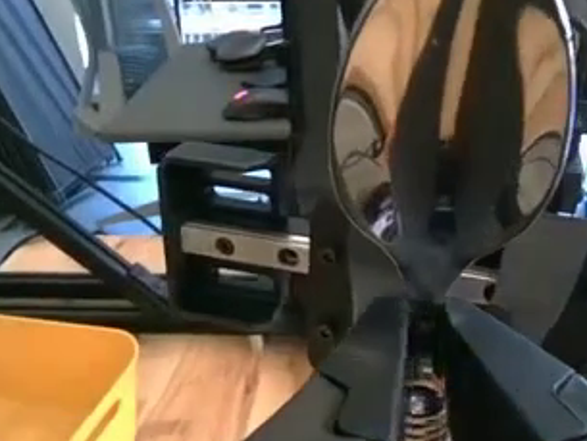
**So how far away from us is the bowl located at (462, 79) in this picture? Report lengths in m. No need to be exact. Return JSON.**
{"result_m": 0.10}

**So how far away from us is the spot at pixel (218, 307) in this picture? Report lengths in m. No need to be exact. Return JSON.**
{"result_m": 0.21}

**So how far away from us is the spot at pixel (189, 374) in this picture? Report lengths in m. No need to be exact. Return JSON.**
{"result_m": 0.54}

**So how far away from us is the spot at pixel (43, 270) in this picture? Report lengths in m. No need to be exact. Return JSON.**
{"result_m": 0.70}

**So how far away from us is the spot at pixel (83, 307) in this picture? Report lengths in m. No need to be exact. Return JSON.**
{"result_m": 0.62}

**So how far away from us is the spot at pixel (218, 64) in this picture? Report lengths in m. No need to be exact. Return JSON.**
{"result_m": 1.21}

